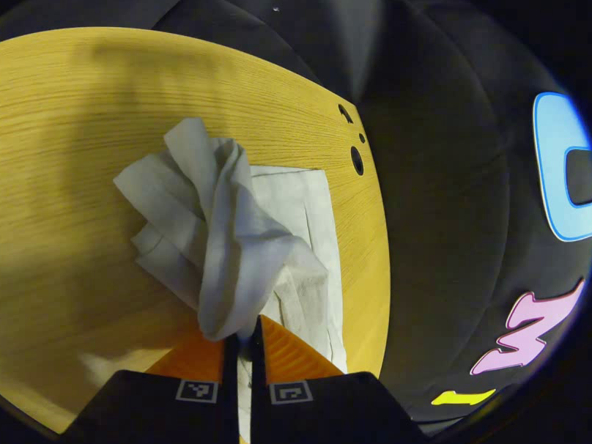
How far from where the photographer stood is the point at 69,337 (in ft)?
0.176

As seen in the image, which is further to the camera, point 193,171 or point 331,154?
point 331,154

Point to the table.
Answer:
(20, 192)

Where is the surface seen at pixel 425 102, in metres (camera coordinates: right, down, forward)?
(0.255, -0.241, 0.334)

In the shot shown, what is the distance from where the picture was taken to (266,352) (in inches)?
3.61

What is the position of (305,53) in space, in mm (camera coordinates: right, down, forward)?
(48, -420, 394)

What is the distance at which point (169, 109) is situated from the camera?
108mm

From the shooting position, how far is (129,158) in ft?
0.291

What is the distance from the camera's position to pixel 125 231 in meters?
0.087

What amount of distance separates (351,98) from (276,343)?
1.807ft

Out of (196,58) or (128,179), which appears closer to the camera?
(128,179)

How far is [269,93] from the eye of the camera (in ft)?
0.640

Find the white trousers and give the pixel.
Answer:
[226, 236]

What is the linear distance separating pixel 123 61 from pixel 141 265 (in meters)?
0.138

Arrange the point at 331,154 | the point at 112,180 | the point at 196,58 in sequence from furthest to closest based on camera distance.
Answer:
1. the point at 331,154
2. the point at 196,58
3. the point at 112,180

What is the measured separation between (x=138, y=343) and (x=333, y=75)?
59.0 cm

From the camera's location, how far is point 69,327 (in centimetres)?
5.5

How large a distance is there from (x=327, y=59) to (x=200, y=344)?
1.891 feet

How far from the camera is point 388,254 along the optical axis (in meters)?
0.502
